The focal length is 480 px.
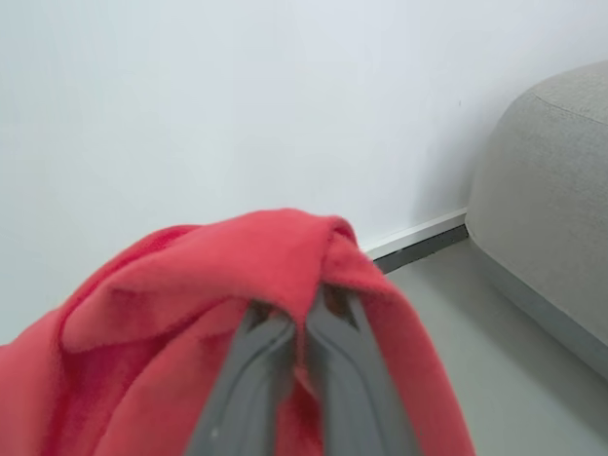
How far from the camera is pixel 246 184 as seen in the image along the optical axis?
558mm

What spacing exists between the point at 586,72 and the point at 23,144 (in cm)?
61.7

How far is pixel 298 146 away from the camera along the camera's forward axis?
0.571 metres

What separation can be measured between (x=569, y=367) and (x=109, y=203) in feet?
1.984

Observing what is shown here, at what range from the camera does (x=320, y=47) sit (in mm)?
522

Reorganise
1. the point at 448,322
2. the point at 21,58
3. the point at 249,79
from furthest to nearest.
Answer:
the point at 448,322, the point at 249,79, the point at 21,58

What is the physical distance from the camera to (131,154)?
469 mm

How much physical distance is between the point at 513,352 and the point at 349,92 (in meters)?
0.409

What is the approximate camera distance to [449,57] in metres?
0.625

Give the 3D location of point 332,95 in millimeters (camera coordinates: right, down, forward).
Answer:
(34, -153, 561)

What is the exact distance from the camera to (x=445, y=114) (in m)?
0.675

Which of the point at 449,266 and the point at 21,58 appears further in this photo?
the point at 449,266

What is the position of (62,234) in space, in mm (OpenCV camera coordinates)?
(-242, 7, 469)

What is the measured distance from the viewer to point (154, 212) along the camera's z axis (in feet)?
1.676

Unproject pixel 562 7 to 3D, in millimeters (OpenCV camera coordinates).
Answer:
(372, -317, 688)

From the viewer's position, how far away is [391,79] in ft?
1.951

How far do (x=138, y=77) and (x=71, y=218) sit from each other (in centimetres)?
15.5

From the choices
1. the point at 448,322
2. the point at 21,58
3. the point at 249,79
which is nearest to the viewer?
the point at 21,58

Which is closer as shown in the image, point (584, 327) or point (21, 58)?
point (21, 58)

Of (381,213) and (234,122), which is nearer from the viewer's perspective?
(234,122)

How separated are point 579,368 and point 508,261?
177mm

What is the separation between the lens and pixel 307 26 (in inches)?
19.84

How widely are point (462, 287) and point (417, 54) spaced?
0.352 meters
